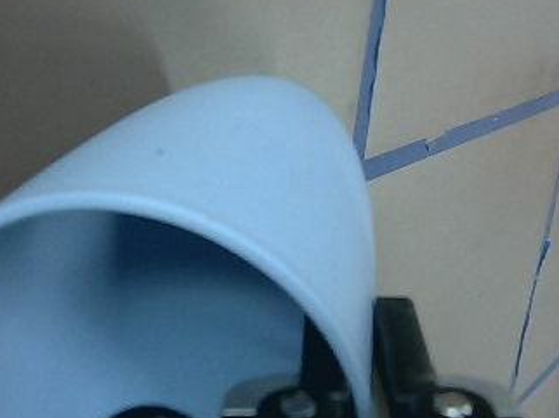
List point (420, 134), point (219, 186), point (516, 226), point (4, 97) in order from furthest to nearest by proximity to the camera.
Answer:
point (516, 226) → point (420, 134) → point (4, 97) → point (219, 186)

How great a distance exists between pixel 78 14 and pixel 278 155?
0.205ft

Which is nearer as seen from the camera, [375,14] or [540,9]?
[375,14]

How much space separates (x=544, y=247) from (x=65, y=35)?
41.6 centimetres

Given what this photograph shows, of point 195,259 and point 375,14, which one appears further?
point 375,14

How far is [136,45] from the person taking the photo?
0.207 m

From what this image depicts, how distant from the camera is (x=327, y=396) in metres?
0.120

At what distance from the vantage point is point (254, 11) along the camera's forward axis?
237 mm

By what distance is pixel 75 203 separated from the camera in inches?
5.09

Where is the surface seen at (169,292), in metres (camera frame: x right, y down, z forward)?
(-0.029, 0.021, 0.214)

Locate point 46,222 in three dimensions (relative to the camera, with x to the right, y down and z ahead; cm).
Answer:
(-5.1, 0.3, 18.0)

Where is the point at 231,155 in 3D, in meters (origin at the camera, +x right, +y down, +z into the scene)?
(-0.009, -0.010, 0.156)

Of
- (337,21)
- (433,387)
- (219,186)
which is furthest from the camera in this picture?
(337,21)

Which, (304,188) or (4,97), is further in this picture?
(4,97)

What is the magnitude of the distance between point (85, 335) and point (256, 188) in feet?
0.223

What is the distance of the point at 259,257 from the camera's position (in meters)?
0.133

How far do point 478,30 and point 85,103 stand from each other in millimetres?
212

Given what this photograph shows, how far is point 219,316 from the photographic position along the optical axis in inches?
8.51

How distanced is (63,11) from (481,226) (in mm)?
298

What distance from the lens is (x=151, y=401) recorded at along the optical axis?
193 millimetres

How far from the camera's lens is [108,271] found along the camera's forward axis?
20.2 cm

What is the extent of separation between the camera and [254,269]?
23.1cm

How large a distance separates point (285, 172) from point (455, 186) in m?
0.241
